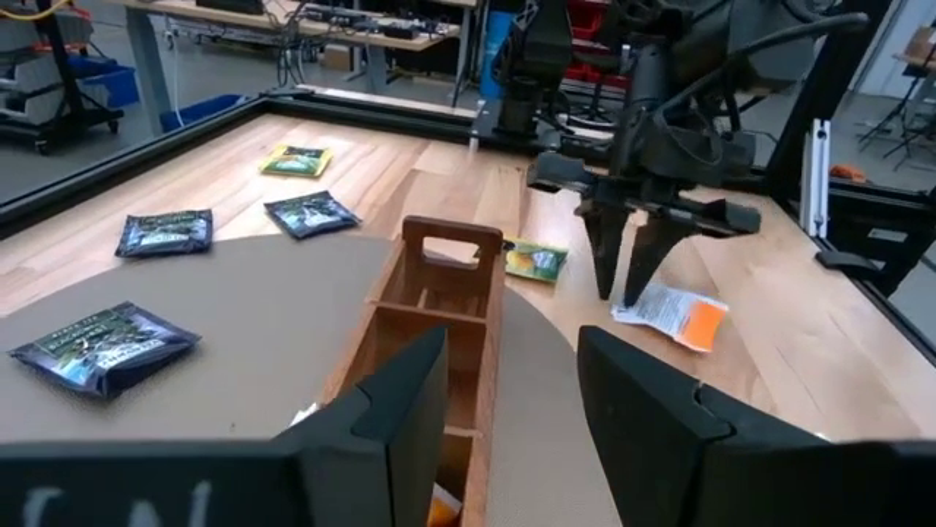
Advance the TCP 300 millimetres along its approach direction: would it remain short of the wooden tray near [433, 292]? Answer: no
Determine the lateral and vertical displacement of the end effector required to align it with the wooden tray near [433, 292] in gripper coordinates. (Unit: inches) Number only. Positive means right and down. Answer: [-1.5, 3.2]
